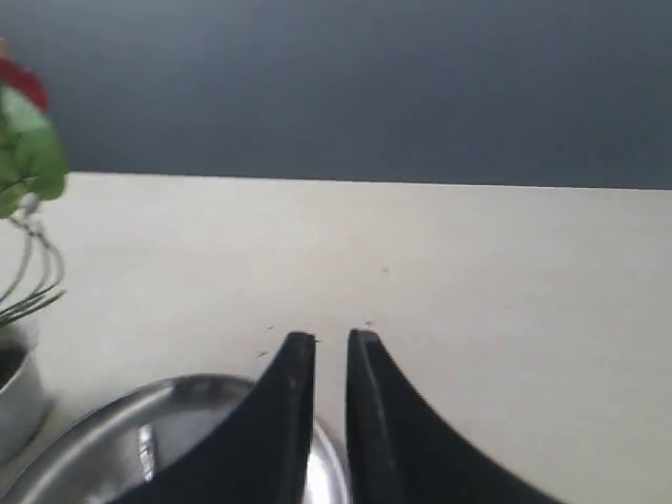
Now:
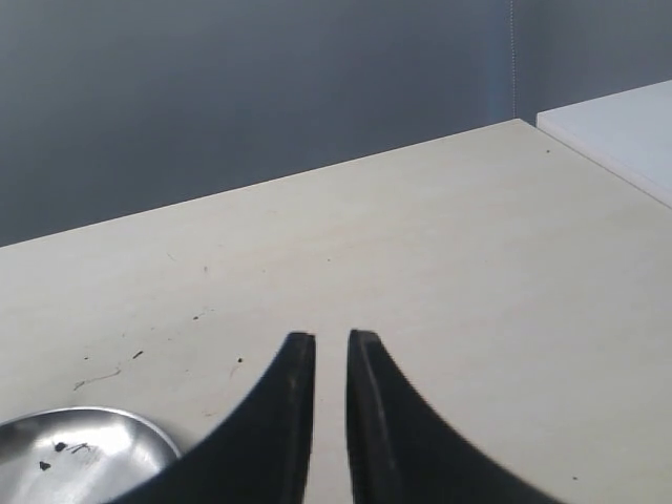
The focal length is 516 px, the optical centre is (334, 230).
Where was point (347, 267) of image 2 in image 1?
[529, 324]
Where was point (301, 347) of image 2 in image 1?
on the gripper
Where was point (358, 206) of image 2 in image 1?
[555, 252]
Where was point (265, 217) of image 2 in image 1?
[452, 231]
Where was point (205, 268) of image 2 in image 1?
[386, 269]
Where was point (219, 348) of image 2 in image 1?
hidden
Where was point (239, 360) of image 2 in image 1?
hidden
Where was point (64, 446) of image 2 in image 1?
hidden
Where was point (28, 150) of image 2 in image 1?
[248, 81]
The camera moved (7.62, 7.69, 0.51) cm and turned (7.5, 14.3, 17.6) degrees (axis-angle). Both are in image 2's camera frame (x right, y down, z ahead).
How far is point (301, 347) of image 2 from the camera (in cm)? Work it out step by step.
Match in image 1: it moves with the camera, so can't triangulate
Estimated depth ≈ 10.5 cm
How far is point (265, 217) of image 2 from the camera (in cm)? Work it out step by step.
Match in image 1: (452, 231)
Lens distortion: small
Without the rotation = (452, 231) rotated by (-7.5, -14.3, -17.6) degrees = (328, 282)
Parallax in y = 282 − 217 = 65 px
Pixels from centre = 282 − 230 = 52 px
Depth = (focal length × move down − pixels from centre × move ahead) / parallax = (516 × 7.69 − 52 × 0.51) / 65 = (3968.04 − 26.52) / 65 = 3941.52 / 65 = 60.6 cm
